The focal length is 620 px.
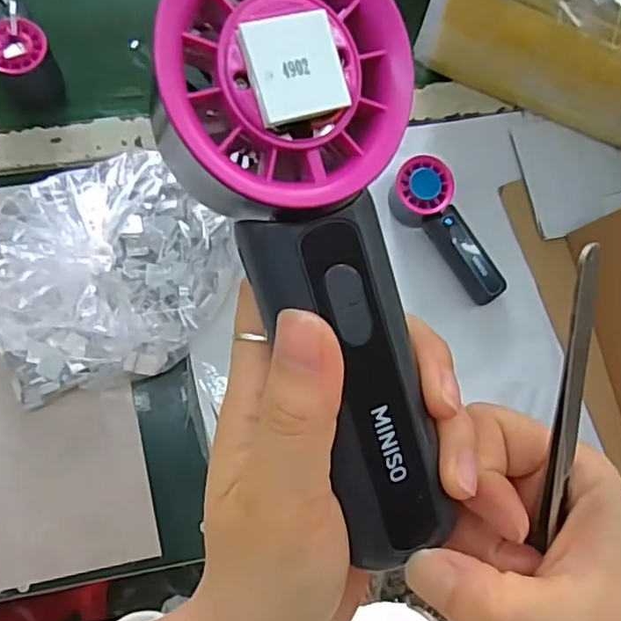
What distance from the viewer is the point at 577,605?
155mm

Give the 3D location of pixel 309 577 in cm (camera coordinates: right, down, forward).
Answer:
(0.1, 7.1, 15.3)

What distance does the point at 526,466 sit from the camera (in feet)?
0.593

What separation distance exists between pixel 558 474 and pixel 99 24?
0.875 metres

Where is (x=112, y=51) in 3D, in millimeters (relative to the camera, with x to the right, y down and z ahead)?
(-256, -332, 887)

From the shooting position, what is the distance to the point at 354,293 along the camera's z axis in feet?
0.533

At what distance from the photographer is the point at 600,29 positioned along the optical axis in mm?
589

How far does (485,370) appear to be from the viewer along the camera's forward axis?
653 mm

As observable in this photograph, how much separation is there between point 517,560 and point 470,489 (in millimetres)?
36

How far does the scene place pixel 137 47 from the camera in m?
0.877

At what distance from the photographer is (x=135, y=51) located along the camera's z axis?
884 mm

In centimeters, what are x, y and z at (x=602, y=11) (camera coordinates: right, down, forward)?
(27.2, -26.5, 58.5)

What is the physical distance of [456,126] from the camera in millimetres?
654

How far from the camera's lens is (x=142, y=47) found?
2.867ft

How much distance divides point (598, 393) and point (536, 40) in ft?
1.182
